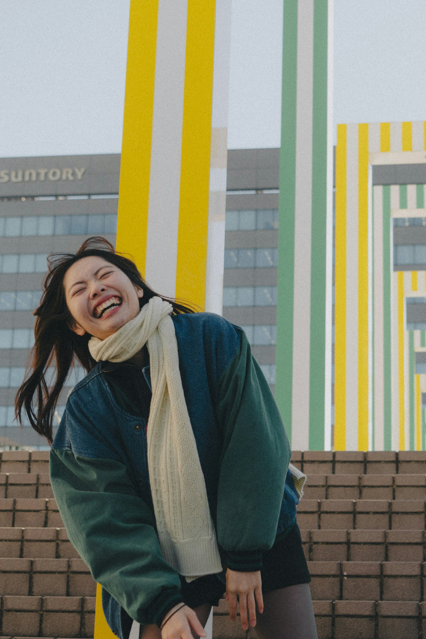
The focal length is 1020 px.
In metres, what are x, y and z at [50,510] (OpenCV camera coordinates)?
(-0.79, 0.93, 5.10)

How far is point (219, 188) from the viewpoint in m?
3.42

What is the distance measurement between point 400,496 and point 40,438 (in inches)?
2441

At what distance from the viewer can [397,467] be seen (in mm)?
5603

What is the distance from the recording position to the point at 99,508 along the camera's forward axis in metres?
2.30

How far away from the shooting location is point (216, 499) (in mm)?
2349

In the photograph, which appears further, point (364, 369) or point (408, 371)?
point (408, 371)

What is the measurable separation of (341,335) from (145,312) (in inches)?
319

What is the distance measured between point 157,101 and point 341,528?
234 centimetres

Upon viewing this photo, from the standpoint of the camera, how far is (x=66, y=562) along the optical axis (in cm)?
426

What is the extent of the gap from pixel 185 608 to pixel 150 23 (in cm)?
207

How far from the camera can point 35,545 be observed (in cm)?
461

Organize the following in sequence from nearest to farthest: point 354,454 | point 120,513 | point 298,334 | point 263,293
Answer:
point 120,513, point 354,454, point 298,334, point 263,293

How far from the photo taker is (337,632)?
3.84 meters

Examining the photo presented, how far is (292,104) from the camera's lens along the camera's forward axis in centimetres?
962

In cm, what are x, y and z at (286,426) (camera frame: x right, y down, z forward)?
(67, 97, 937)

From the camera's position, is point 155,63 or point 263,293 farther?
point 263,293

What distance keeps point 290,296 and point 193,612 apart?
7.09m

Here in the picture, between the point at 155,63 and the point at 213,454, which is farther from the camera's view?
the point at 155,63

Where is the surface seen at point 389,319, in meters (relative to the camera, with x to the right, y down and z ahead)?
(2.65, 0.00, 15.29)

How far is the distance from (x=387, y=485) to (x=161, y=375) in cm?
316

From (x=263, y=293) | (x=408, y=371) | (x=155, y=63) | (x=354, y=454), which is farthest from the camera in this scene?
(x=263, y=293)

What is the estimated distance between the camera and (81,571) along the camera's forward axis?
13.8 ft
